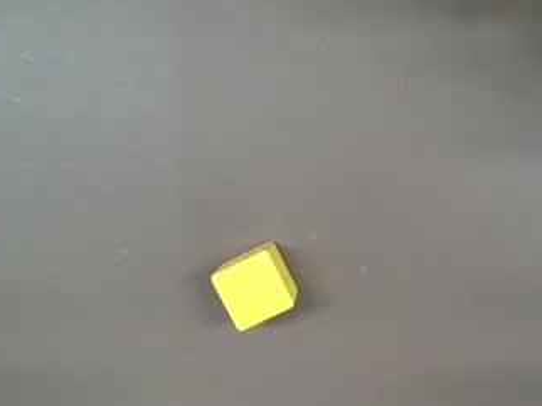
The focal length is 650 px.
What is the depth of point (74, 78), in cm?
51.0
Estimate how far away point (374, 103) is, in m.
0.514
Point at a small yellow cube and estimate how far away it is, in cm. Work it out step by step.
Pixel: (253, 283)
Edge pixels: (224, 302), (287, 271)
Apparent size = sqrt((287 - 224)^2 + (302 - 271)^2) = 70 px
Physical size ≈ 5.4 cm
Depth = focal length * physical size / apparent size = 650 * 5.4 / 70 = 50.1 cm
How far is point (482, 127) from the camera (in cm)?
51.7
